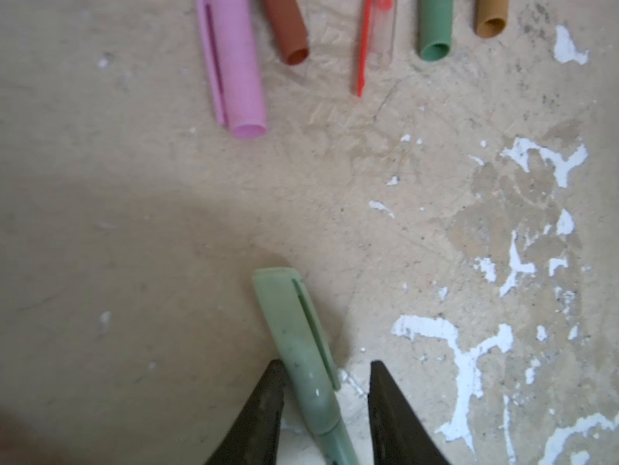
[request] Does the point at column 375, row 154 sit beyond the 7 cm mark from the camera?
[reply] yes
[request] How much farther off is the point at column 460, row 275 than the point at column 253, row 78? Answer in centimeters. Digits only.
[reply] 3.2
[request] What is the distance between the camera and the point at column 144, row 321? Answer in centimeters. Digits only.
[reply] 8.9
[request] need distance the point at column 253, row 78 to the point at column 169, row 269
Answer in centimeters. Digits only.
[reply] 6.6
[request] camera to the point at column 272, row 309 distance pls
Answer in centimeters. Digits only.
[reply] 9.1
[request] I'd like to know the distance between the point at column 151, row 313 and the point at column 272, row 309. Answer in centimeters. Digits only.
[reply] 3.9
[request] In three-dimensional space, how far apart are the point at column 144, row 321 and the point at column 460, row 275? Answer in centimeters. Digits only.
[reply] 13.0
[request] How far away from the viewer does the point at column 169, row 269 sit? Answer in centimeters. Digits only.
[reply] 9.1
